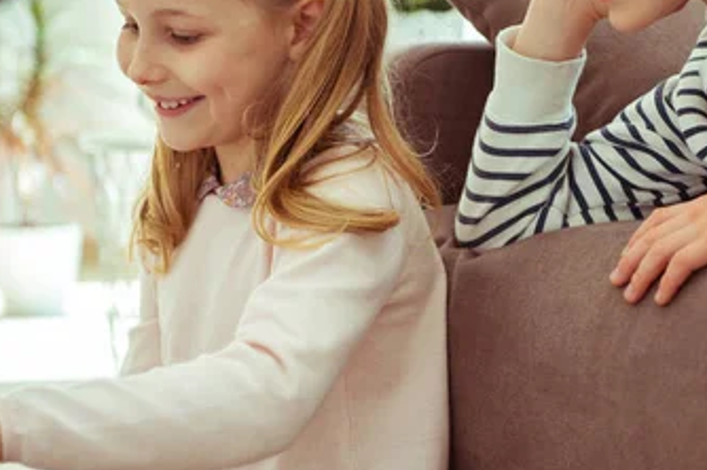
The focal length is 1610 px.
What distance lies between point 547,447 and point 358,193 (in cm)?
23

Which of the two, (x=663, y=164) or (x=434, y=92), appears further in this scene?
(x=434, y=92)

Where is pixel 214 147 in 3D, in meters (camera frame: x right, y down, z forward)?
(-0.11, -0.07, 1.31)

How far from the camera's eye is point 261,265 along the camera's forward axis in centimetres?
122

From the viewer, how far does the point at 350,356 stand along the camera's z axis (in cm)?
117

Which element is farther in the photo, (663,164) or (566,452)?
(663,164)

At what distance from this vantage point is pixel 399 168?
1205 millimetres

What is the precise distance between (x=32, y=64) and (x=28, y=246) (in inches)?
29.7

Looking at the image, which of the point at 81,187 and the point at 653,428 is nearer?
the point at 653,428

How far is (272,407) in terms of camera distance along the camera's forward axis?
1034mm

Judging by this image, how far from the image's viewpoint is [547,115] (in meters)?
1.33

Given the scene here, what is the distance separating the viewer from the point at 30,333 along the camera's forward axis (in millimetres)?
3668

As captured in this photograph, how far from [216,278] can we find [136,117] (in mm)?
3812

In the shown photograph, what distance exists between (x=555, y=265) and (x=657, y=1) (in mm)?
230

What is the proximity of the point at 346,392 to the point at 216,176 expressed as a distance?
23cm

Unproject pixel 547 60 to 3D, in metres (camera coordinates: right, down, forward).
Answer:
(0.16, -0.14, 1.33)

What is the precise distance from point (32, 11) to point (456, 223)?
3.25m

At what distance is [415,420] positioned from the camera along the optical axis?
121 centimetres

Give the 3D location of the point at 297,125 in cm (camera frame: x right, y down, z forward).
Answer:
(-4, -8, 120)

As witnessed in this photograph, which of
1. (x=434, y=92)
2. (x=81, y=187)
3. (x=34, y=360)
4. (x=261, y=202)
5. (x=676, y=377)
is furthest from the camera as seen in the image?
(x=81, y=187)

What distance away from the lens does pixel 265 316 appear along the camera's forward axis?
3.59ft

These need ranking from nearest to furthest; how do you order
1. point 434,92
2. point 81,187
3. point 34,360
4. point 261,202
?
1. point 261,202
2. point 434,92
3. point 34,360
4. point 81,187

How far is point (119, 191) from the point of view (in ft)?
13.5
